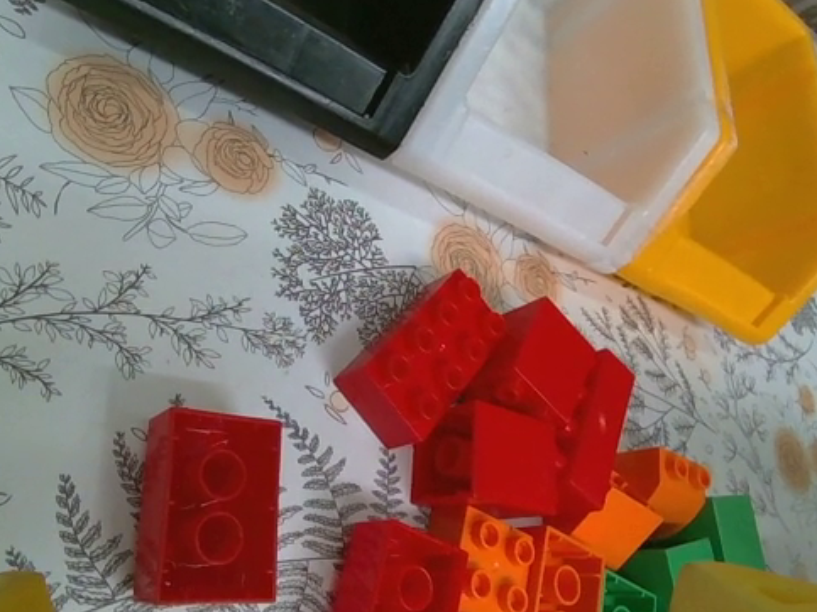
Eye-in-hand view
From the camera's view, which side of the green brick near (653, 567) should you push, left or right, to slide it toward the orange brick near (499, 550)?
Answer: Right.
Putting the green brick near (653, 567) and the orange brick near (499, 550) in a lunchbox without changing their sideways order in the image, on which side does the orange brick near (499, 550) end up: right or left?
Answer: Left.
